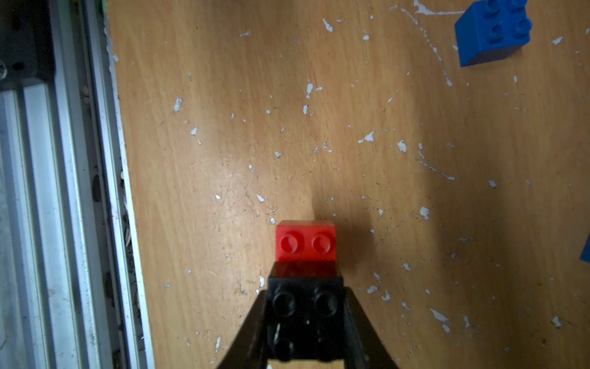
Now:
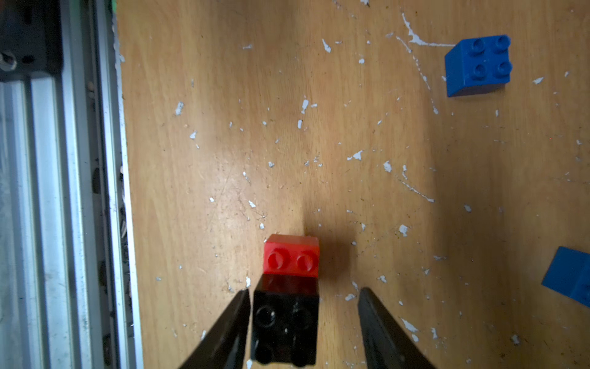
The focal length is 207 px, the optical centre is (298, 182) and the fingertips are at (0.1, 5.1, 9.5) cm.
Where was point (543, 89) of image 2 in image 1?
[563, 49]
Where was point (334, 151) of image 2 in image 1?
[344, 135]
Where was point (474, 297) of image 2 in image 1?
[507, 279]
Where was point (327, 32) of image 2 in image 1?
[327, 11]
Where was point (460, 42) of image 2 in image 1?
[471, 6]
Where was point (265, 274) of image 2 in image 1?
[278, 260]
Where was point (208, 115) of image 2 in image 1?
[208, 109]
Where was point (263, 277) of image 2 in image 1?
[276, 264]
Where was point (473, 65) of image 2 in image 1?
[489, 26]
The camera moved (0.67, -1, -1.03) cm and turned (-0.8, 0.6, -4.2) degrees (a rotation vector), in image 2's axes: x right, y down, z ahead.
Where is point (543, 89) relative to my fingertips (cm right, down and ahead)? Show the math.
Match in image 1: (563, 49)
Lens distortion: small
Without the rotation = (563, 49) rotated by (0.8, -0.6, 4.2) degrees = (569, 66)
Disparity in x = 569 - 543 = 26 px
Pixels from centre = 569 - 298 = 271 px
Depth = (focal length × move right - pixels from centre × move ahead) / disparity = (207 × 0.67 - 271 × (-1.03)) / 26 = (138.69 - (-279.13)) / 26 = 417.82 / 26 = 16.1 cm
Right of the camera ≈ 19.1 cm
Down from the camera ≈ -6.8 cm
From the fingertips = (right, down, depth) - fingertips = (19.1, -6.8, 16.1) - (0.1, 5.1, 9.5) = (19.0, -11.9, 6.6) cm
Would the fingertips close on that exact spot? no
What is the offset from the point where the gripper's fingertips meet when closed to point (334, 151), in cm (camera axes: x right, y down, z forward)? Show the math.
Match in image 1: (344, 135)
Lens distortion: small, but non-square pixels can throw off triangulation
Depth by eye ≈ 17.0 cm
Right of the camera ≈ 3.0 cm
Down from the camera ≈ -2.4 cm
From the fingertips = (right, down, depth) - fingertips = (3.0, -2.4, 17.0) - (0.1, 5.1, 9.5) = (2.9, -7.5, 7.5) cm
Would the fingertips close on that exact spot? no
